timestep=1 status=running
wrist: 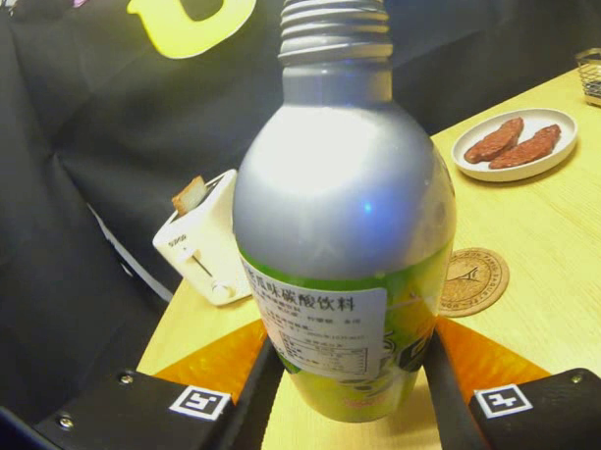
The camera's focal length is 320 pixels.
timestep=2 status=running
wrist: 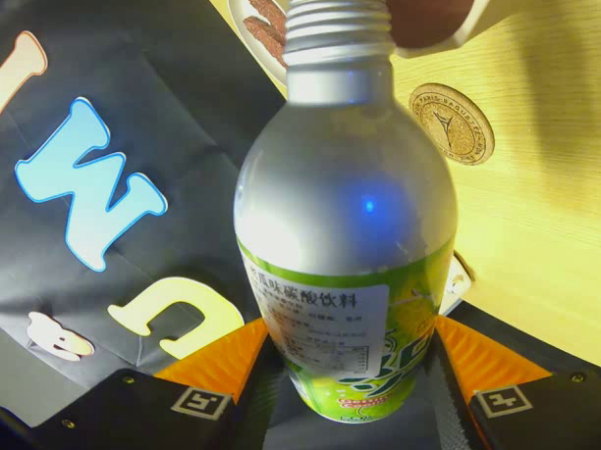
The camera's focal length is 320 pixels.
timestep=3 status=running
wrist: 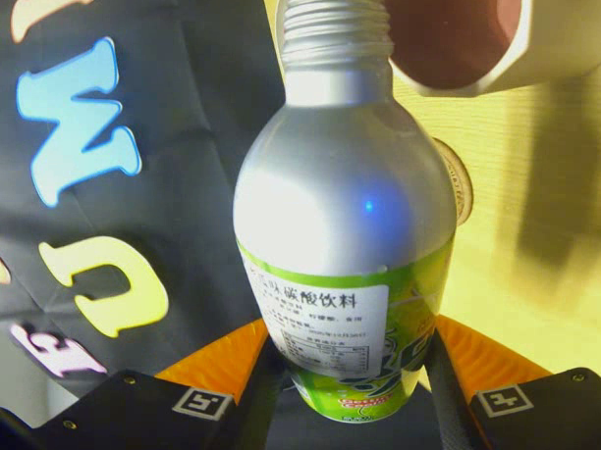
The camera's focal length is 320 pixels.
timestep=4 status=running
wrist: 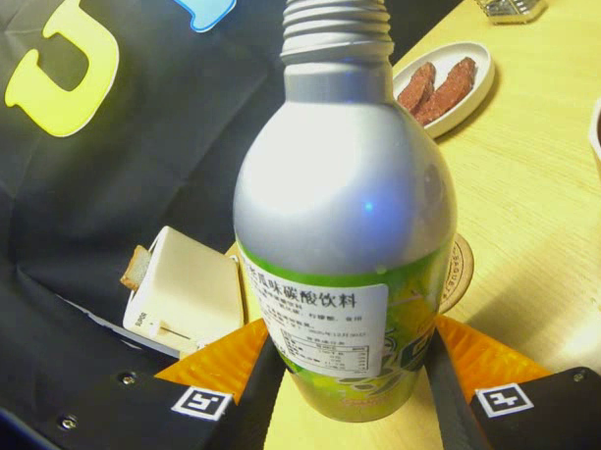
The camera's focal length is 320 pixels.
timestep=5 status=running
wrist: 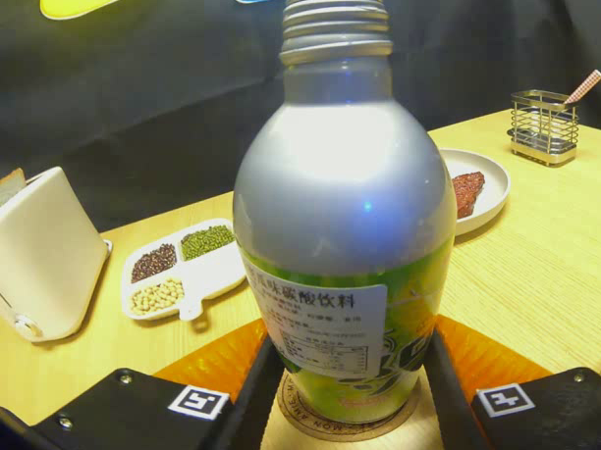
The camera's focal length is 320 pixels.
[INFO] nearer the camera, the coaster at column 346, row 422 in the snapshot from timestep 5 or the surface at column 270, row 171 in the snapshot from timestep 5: The surface at column 270, row 171 in the snapshot from timestep 5
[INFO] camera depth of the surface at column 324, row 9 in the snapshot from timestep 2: 6.0 cm
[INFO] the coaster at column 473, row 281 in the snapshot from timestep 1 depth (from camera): 26.5 cm
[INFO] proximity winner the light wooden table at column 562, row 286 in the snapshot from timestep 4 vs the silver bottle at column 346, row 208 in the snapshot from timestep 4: The silver bottle
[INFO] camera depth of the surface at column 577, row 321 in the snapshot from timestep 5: 15.1 cm
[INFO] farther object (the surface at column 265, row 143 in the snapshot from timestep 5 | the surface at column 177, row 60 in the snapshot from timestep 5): The surface at column 177, row 60 in the snapshot from timestep 5
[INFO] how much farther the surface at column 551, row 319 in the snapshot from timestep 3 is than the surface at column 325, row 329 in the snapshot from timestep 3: 11.8 cm
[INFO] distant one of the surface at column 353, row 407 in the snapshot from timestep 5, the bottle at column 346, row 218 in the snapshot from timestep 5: The surface at column 353, row 407 in the snapshot from timestep 5
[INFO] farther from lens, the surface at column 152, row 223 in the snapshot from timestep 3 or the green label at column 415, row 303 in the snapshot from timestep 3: The surface at column 152, row 223 in the snapshot from timestep 3
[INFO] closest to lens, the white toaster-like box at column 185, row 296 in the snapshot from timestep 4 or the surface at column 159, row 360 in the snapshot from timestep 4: The white toaster-like box at column 185, row 296 in the snapshot from timestep 4
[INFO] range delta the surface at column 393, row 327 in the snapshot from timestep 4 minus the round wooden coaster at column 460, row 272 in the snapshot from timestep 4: -13.6 cm
